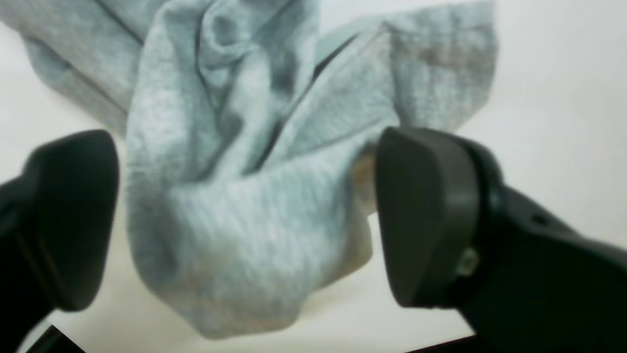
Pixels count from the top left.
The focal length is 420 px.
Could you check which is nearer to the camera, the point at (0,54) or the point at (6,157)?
the point at (0,54)
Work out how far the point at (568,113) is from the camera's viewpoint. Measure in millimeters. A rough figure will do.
152 mm
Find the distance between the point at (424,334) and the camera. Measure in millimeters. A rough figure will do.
236 mm
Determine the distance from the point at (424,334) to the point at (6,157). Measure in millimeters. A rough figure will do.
306 mm
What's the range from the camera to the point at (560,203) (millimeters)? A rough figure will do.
170 mm
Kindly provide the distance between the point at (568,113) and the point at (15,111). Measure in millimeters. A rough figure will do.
292 mm
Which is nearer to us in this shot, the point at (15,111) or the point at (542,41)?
the point at (542,41)
